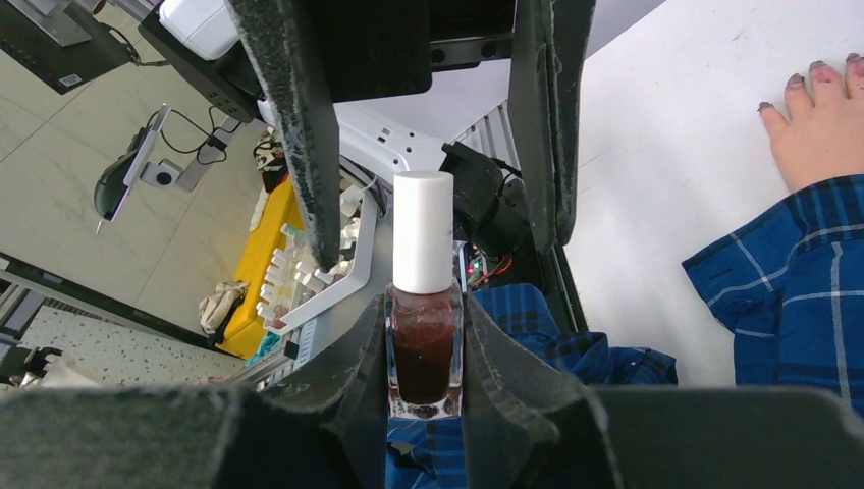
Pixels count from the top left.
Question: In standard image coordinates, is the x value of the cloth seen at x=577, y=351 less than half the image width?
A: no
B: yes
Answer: A

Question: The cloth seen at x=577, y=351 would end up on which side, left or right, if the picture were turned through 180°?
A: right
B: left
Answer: B

